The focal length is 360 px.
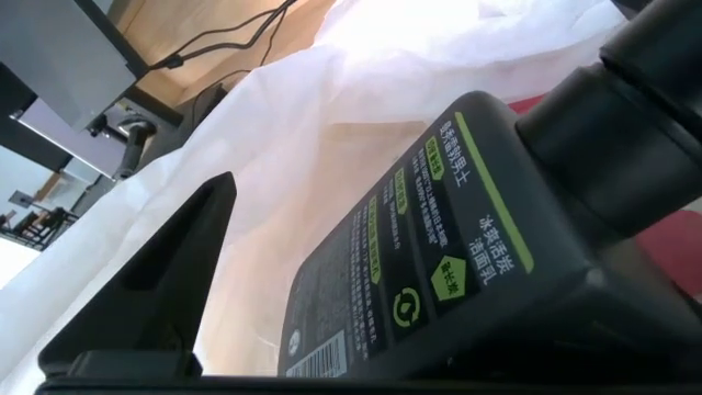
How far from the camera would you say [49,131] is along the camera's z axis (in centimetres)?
88.4
